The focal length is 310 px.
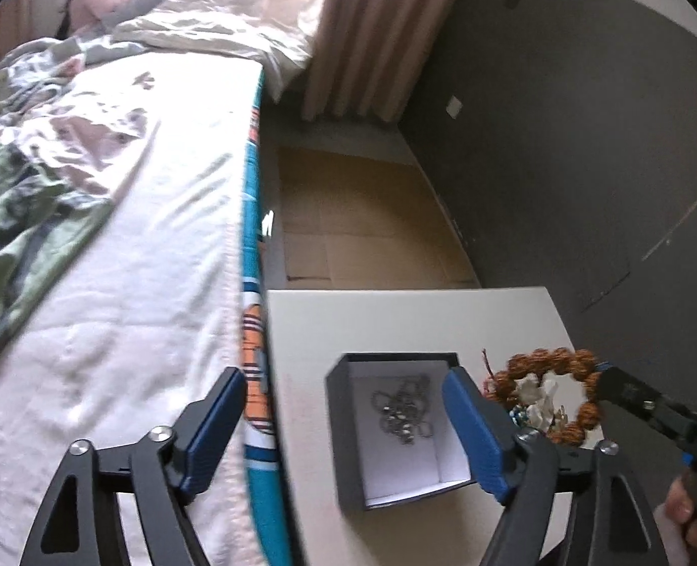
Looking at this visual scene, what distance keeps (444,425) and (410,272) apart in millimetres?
784

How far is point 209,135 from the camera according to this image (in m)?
0.424

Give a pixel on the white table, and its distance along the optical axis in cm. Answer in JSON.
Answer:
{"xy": [392, 321], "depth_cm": 32.5}

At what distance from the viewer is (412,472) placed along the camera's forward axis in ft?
0.759

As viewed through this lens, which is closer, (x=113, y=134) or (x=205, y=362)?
(x=205, y=362)

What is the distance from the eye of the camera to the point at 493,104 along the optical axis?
957 millimetres

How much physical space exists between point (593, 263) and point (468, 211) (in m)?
0.578

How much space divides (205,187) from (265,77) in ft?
2.145

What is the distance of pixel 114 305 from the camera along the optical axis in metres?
0.231

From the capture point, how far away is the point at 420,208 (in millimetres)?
1237

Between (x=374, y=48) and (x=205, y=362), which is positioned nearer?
(x=205, y=362)

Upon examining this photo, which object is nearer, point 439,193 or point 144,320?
point 144,320

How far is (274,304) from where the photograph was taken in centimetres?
29.4

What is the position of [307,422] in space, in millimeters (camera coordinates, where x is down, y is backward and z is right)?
(115, -238, -34)

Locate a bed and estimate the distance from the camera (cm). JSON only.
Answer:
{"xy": [139, 291], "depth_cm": 25.0}

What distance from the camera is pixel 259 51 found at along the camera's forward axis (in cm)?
70.7

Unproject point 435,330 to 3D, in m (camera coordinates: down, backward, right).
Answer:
(0.053, -0.336, 0.097)

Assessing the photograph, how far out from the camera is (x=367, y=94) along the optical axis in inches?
54.19

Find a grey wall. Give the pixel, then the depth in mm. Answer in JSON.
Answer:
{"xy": [568, 139], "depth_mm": 680}

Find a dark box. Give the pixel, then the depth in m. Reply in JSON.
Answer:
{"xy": [344, 447], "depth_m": 0.205}

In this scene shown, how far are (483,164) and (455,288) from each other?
49.6 centimetres

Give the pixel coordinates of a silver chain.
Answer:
[404, 412]
